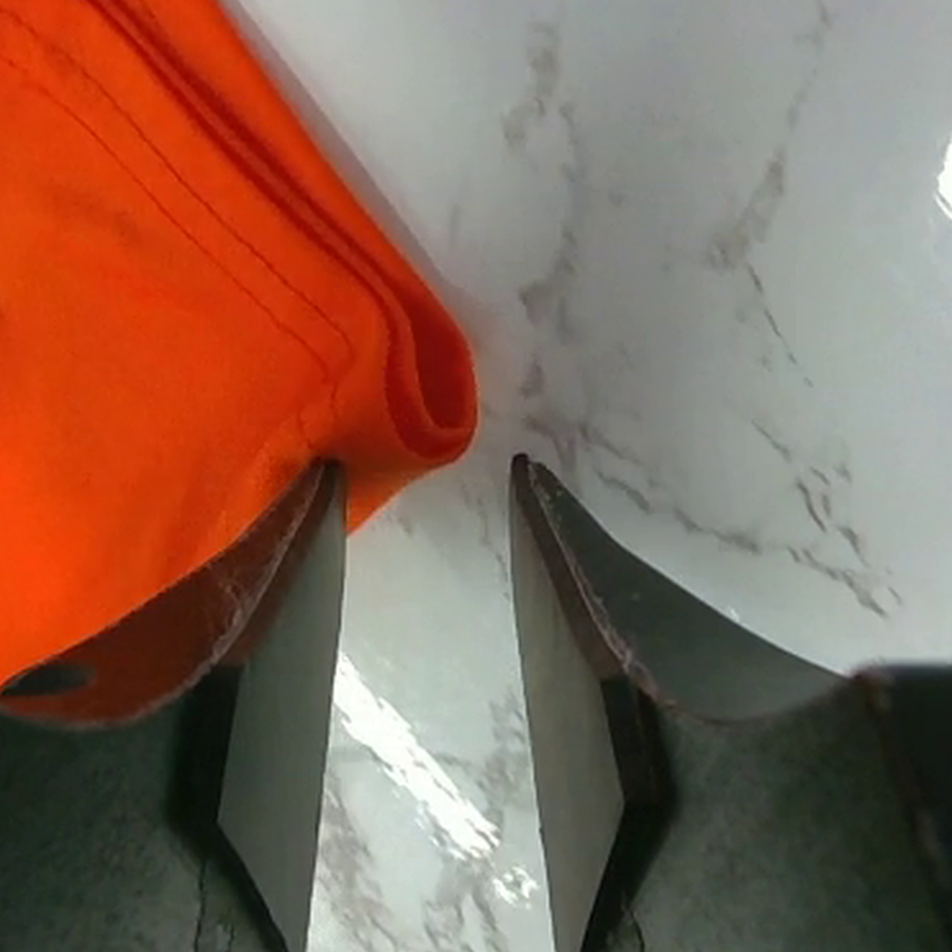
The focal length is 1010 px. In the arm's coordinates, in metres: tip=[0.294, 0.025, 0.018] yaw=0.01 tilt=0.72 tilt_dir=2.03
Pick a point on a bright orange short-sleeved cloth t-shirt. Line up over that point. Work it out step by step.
Bright orange short-sleeved cloth t-shirt: pixel (8, 293)
Where the gripper would land: (434, 480)
Offset right in the image ≈ -0.077 m
Offset up in the image ≈ 0.025 m
Image right, in the arm's axes = (cos(yaw), sin(yaw)) = (cos(0.01), sin(0.01)) = (1.000, 0.010)
Image up, in the arm's axes = (-sin(yaw), cos(yaw)) = (-0.010, 1.000)
Move = offset right * image right + offset up * image up = -0.077 * (1.000, 0.010) + 0.025 * (-0.010, 1.000) = (-0.077, 0.024) m
New position = tip + move = (0.294, 0.025) + (-0.077, 0.024) = (0.217, 0.049) m
Distance to move = sqrt((-0.077)^2 + 0.024^2) = 0.081 m
Already lined up (within 0.02 m)? 0.081 >= 0.02, so no
